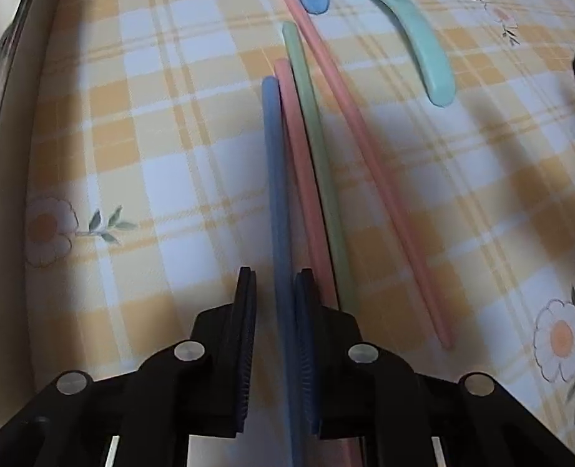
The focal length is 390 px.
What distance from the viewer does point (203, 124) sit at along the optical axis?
155mm

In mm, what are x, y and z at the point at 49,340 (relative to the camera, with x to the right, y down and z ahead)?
(-85, 42, 116)

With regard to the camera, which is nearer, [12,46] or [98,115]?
[12,46]

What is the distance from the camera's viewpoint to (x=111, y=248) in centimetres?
13.2

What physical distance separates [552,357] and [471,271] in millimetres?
60

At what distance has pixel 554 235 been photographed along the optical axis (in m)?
0.16

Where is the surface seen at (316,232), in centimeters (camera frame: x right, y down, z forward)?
(1.1, 0.0, 14.4)

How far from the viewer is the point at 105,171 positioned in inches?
5.60

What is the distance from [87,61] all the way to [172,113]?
0.06 meters

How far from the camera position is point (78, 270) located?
0.13 metres

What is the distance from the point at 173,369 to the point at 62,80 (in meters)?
0.16

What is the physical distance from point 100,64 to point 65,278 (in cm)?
10.8

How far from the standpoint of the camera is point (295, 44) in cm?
17.9

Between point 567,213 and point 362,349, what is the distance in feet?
0.52

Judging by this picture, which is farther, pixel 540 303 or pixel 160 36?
pixel 160 36

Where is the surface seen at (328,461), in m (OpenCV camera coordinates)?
(0.015, 0.079, 0.115)

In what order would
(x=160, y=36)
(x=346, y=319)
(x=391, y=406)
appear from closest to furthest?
(x=391, y=406)
(x=346, y=319)
(x=160, y=36)

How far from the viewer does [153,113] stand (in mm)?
155

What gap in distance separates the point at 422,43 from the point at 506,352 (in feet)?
0.50

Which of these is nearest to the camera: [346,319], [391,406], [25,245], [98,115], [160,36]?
[391,406]

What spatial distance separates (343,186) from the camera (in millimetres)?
154

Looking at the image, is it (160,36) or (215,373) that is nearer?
(215,373)

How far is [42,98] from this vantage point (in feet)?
0.49
